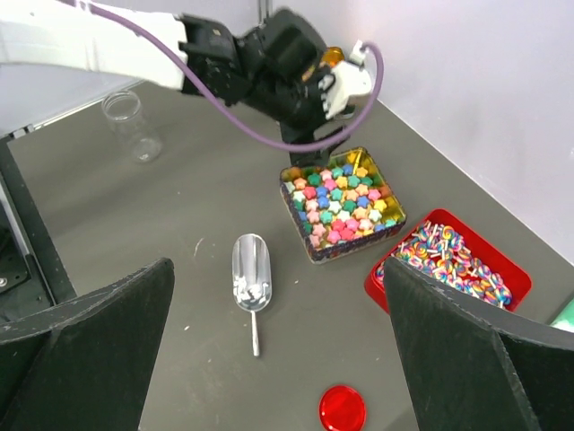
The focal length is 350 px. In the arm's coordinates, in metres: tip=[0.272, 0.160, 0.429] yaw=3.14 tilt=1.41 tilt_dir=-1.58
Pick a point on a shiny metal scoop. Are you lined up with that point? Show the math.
Shiny metal scoop: at (249, 260)
Spot straight below the gripper: (269, 379)
Gap right in the image ≈ -0.033 m
Gap up in the image ≈ 0.162 m
Image right, in the arm's axes = (cos(yaw), sin(yaw)) = (cos(3.14), sin(3.14)) = (-1.000, 0.002)
Image up, in the arm's axes = (-sin(yaw), cos(yaw)) = (-0.002, -1.000)
Move = gap right × image right + gap up × image up = -0.033 × (-1.000, 0.002) + 0.162 × (-0.002, -1.000) = (0.033, -0.162) m
New position = tip + move = (0.272, 0.160) + (0.033, -0.162) = (0.305, -0.002) m
Length of the move = √(0.033² + (-0.162)²) = 0.165 m
Lined up (within 0.02 m)? 0.165 ≥ 0.02, so no
